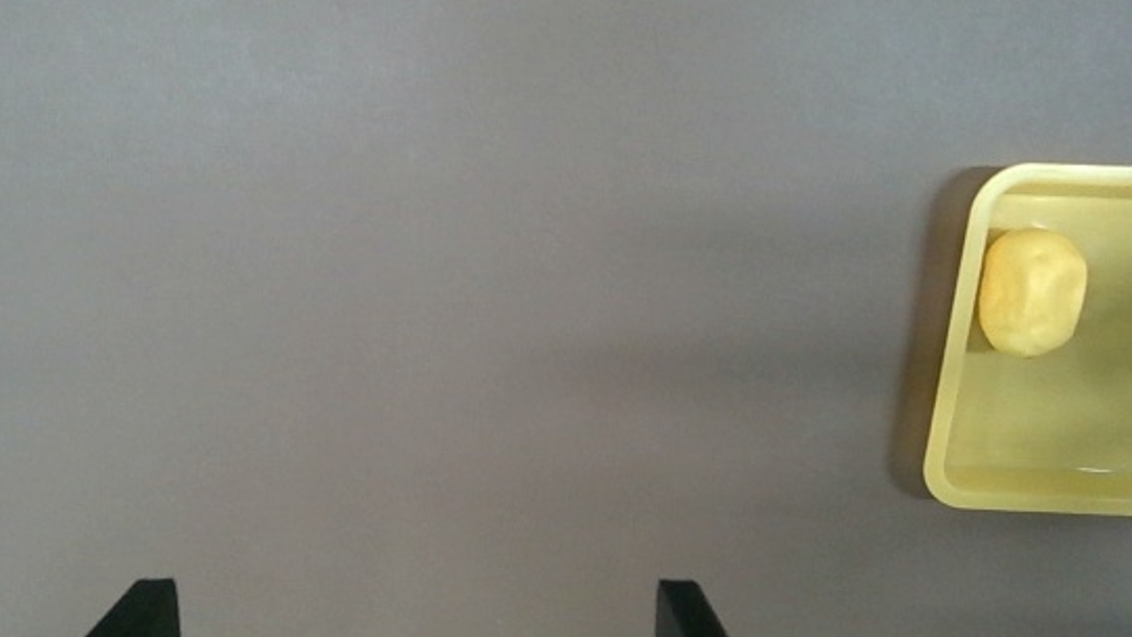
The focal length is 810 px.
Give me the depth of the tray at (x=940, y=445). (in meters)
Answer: 0.613 meters
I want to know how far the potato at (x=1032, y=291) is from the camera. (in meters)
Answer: 0.561 meters
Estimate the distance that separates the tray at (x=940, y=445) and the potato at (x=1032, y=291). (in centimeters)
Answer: 13.1 centimeters
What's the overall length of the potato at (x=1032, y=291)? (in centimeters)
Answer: 8.8 centimeters
